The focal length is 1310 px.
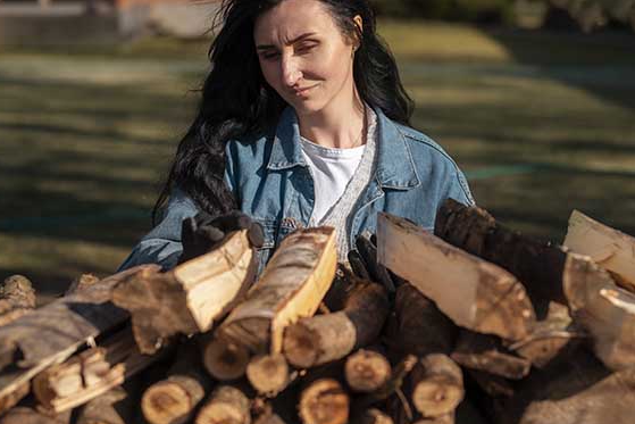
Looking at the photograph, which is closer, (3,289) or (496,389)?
(496,389)

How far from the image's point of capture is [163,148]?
482 inches

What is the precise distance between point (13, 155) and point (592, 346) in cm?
938

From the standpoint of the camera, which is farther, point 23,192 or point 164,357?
point 23,192

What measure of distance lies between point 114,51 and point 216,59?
1946 centimetres

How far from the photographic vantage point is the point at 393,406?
2.81 metres

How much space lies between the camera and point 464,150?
12.0 m

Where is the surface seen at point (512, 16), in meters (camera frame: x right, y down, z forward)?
(4.80, -4.80, 32.36)

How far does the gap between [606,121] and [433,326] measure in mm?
11857

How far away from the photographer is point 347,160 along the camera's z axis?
381 cm

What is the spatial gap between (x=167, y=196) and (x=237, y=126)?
0.95 ft

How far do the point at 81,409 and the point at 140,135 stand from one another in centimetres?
1026

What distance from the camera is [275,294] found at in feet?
9.23

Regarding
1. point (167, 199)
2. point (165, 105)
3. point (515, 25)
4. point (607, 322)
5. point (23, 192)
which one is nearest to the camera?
point (607, 322)

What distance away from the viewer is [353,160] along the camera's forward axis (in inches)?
150

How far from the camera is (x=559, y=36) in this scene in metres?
28.2

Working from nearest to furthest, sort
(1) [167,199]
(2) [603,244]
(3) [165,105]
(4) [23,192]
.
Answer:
(2) [603,244]
(1) [167,199]
(4) [23,192]
(3) [165,105]

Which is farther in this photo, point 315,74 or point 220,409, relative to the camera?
point 315,74

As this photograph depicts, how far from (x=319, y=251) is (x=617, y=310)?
756mm

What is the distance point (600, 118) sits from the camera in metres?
14.5

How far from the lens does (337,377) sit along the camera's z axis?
2.83 m

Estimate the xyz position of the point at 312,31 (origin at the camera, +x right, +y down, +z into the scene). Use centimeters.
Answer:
(-1, -49, 358)

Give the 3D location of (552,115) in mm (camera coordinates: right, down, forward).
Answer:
(2631, -1080, 14708)
